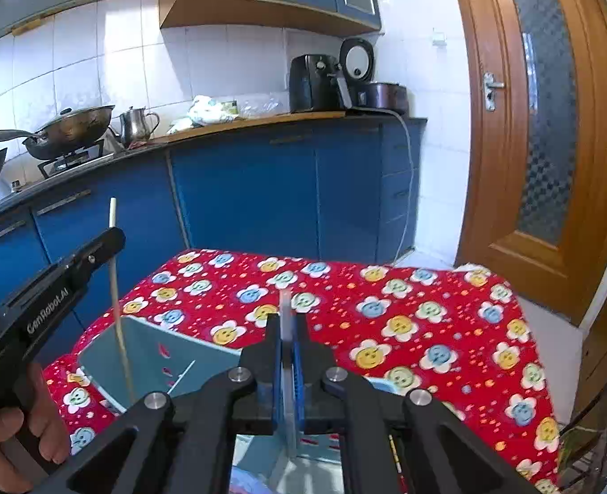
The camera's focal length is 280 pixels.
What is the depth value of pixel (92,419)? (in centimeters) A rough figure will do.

17

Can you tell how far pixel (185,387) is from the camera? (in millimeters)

149

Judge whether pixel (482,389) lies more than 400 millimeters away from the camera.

no

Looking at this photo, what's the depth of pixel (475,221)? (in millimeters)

1192

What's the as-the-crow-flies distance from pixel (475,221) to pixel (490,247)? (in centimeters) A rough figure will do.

16

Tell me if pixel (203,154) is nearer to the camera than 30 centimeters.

no

